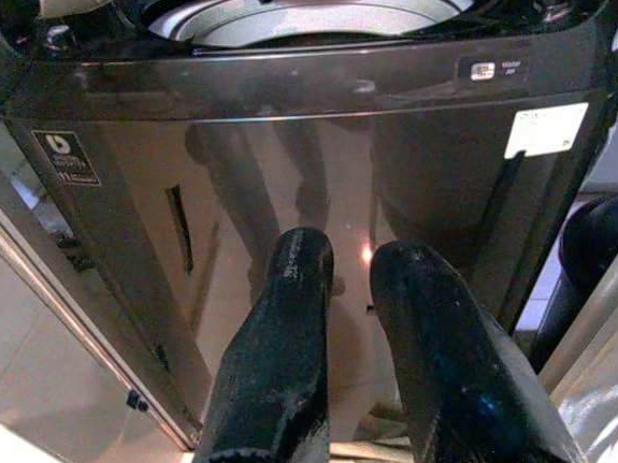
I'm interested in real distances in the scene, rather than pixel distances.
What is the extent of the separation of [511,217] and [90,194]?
412 mm

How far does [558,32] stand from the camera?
0.305 m

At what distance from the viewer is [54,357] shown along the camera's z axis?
516 mm

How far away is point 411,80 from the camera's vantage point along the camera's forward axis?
1.078ft

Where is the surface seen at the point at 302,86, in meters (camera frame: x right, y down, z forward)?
(-0.005, -0.114, 0.339)

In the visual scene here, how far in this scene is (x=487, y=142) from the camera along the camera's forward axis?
361 millimetres

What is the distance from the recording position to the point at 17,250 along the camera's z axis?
44.6cm

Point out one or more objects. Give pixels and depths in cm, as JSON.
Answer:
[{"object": "white label", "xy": [546, 129], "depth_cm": 35.0}]

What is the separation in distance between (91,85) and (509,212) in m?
0.391

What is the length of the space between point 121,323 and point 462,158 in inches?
18.68

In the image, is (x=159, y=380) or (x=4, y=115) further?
(x=159, y=380)

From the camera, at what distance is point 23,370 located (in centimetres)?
47.0

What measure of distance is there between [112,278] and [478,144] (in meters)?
0.421

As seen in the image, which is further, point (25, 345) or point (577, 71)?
point (25, 345)

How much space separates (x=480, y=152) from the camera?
1.209 ft

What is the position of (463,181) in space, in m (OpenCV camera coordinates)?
(0.142, -0.046, 0.392)

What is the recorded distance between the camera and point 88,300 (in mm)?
533

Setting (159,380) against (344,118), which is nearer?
(344,118)
